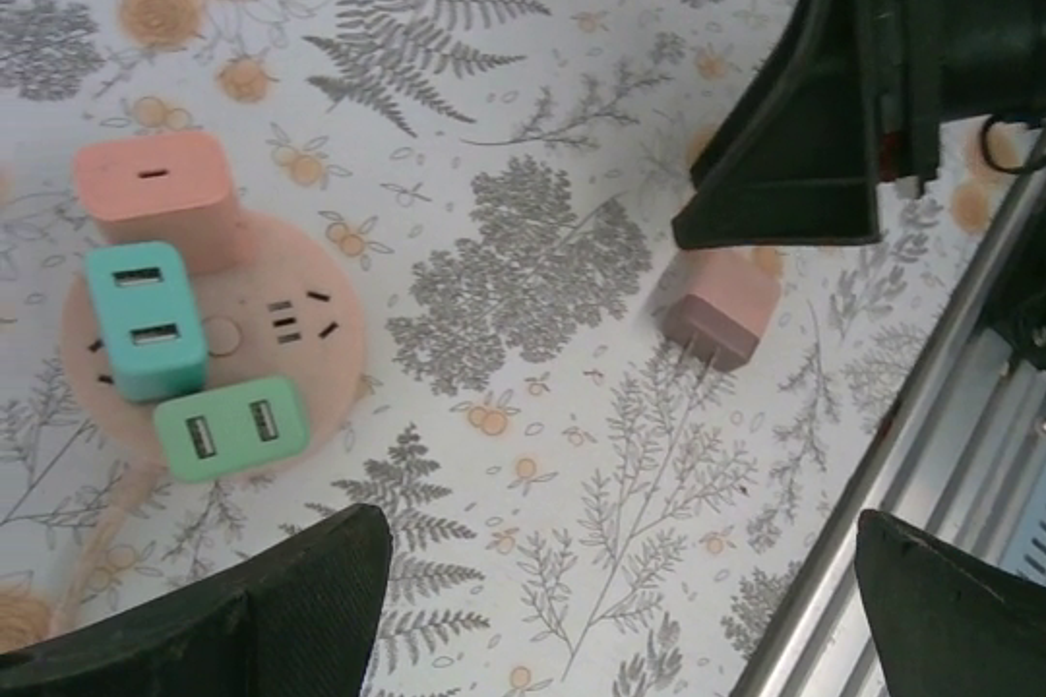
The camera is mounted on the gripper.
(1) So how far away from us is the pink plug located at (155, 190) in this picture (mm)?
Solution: 230 millimetres.
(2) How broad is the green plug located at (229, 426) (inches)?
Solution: 1 inch
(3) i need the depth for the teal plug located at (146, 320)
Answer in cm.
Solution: The camera is 22 centimetres from the teal plug located at (146, 320).
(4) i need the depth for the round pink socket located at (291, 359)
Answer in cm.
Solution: About 28 centimetres from the camera.
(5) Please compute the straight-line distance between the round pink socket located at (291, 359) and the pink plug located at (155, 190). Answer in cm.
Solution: Roughly 7 centimetres in a straight line.
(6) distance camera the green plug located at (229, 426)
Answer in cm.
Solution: Maybe 23 centimetres.
